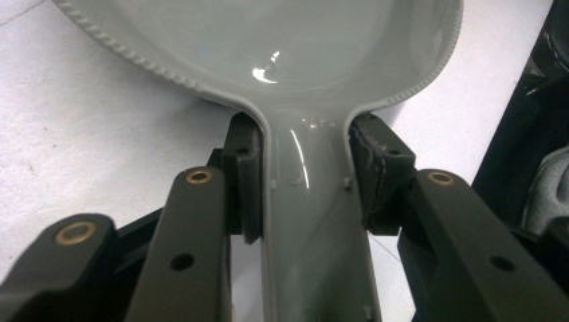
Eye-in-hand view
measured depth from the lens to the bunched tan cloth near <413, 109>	Not in this picture
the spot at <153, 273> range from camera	0.050 meters
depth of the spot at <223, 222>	0.062 meters
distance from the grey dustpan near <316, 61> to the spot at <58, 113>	0.102 meters
